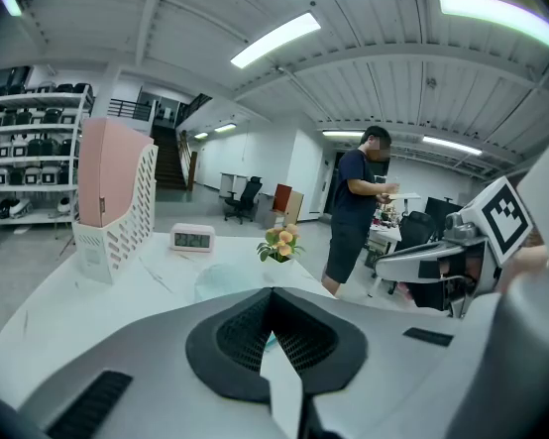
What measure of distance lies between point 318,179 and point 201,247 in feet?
14.481

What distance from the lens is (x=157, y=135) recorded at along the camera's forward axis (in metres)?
3.535

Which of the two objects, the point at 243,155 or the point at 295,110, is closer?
the point at 295,110

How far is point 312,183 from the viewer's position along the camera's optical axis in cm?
416.0

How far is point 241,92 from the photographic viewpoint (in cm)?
242.8

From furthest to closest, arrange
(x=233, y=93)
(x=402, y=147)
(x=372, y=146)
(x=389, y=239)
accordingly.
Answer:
(x=402, y=147) > (x=233, y=93) > (x=389, y=239) > (x=372, y=146)

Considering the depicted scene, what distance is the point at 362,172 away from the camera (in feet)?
2.867

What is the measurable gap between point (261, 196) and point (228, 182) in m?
1.387

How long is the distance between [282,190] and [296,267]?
297.4 cm

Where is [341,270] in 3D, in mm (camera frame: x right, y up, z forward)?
(498, -378, 1039)

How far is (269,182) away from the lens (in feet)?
11.984

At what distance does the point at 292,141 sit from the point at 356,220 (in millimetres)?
2928

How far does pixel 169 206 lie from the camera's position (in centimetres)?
268.2

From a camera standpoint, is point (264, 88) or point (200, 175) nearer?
point (264, 88)

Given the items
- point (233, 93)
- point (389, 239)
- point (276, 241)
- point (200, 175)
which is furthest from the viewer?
point (200, 175)

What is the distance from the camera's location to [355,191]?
896mm

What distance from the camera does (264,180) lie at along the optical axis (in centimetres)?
373.1

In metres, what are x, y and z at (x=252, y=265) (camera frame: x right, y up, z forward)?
(-0.067, -0.139, 0.441)

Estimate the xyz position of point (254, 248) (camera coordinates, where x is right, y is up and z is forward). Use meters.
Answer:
(-0.076, -0.108, 0.553)

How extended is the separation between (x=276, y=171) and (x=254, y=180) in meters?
0.595

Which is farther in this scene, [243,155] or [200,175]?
[200,175]

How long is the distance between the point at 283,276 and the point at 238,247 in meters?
0.215

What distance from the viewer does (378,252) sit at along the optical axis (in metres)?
2.303
